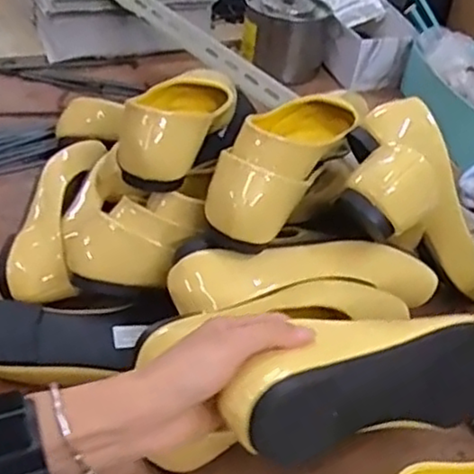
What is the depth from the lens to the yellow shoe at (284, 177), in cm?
61.4
